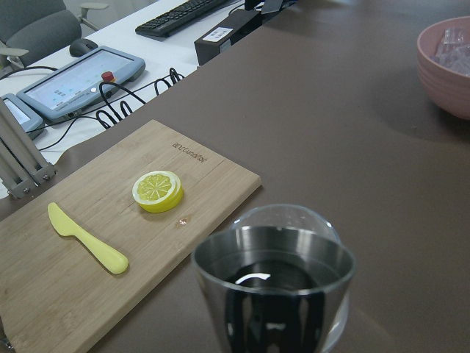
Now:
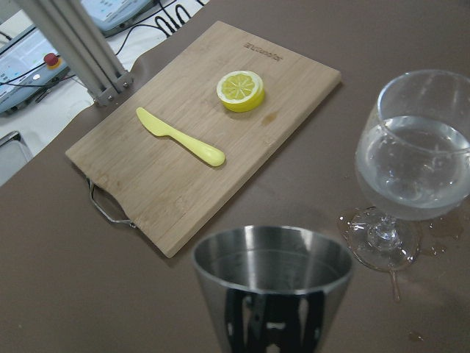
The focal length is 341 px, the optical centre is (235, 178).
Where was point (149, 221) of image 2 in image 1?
[28, 341]
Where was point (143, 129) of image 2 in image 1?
[50, 227]
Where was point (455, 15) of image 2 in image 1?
[372, 126]
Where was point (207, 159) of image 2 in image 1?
[108, 266]
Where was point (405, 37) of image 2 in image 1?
[326, 144]
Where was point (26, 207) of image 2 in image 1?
out of view
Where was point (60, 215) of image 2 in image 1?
out of view
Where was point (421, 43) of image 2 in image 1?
[340, 151]
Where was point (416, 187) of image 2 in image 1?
hidden
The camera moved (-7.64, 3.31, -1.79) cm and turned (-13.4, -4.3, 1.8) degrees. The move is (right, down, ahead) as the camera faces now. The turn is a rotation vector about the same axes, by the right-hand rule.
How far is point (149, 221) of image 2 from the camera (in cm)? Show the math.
Match in image 1: (28, 341)
Lens distortion: small
With the camera's turn undone = (28, 341) rotated by (13.4, 4.3, -1.8) degrees = (79, 252)
Shift in x = 79 − 149 = -70 px
Pixels from centre = 79 − 235 = -156 px
Depth = (focal length × move right − pixels from centre × move ahead) / shift = (341 × (-7.64) − (-156) × (-1.79)) / (-70) = (-2605.24 − 279.24) / (-70) = -2884.48 / (-70) = 41.2 cm
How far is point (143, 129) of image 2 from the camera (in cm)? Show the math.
Match in image 1: (50, 227)
Lens distortion: small
With the camera's turn undone = (50, 227) rotated by (13.4, 4.3, -1.8) degrees = (84, 152)
Shift in x = 84 − 143 = -59 px
Pixels from centre = 84 − 235 = -151 px
Depth = (focal length × move right − pixels from centre × move ahead) / shift = (341 × (-7.64) − (-151) × (-1.79)) / (-59) = (-2605.24 − 270.29) / (-59) = -2875.53 / (-59) = 48.7 cm
